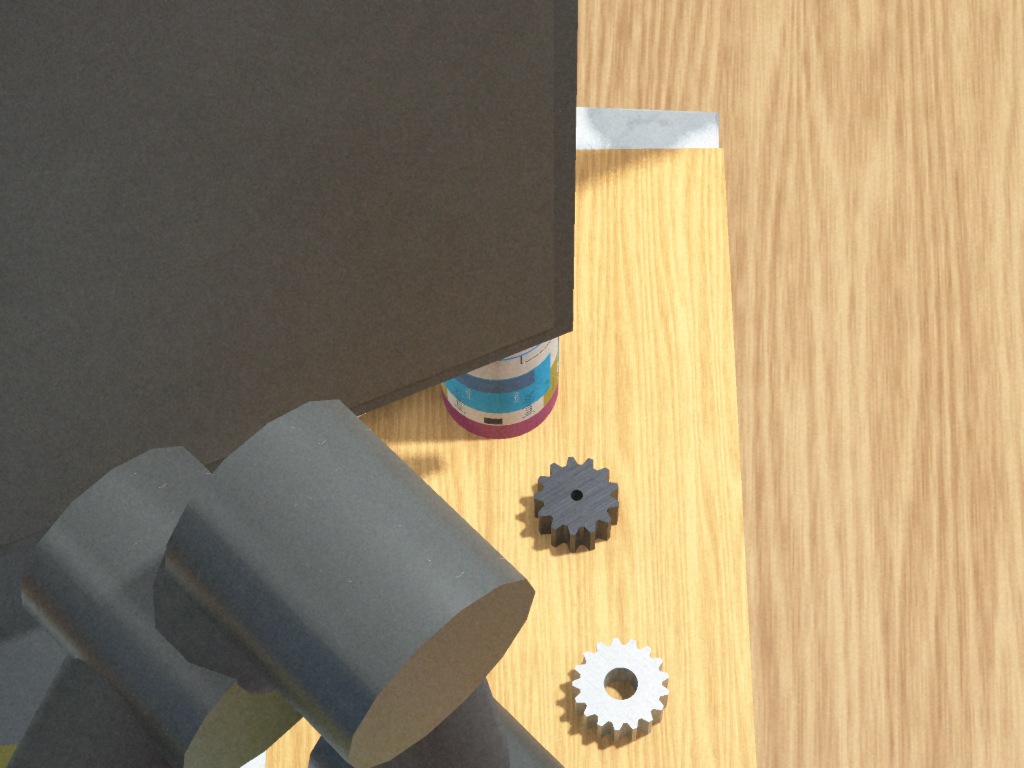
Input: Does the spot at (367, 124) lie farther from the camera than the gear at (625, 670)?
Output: nope
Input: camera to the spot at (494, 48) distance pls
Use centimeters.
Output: 75.4
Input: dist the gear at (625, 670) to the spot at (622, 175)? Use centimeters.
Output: 26.4
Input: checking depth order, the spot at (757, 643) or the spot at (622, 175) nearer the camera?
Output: spot at (622, 175)
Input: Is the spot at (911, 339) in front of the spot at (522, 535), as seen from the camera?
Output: nope
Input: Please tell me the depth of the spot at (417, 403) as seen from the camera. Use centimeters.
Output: 108.8
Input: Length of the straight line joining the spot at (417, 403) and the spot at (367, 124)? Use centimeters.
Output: 34.1
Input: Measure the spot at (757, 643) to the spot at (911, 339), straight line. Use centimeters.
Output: 28.0
